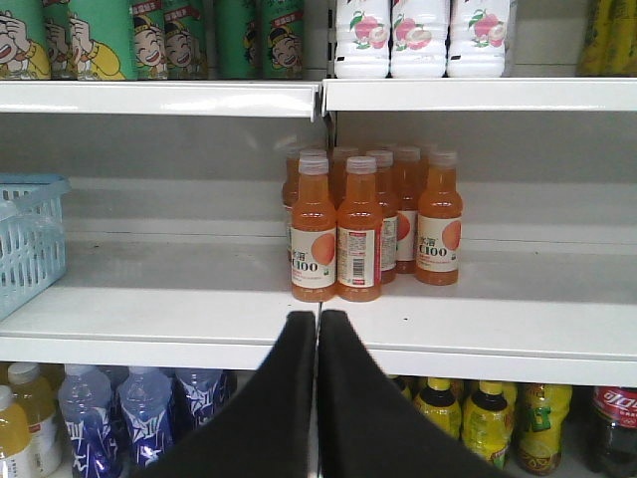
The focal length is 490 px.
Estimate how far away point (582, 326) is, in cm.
61.8
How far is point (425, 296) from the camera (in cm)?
69.8
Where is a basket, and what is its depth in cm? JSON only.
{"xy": [32, 231], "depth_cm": 66.8}
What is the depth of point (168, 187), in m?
0.900
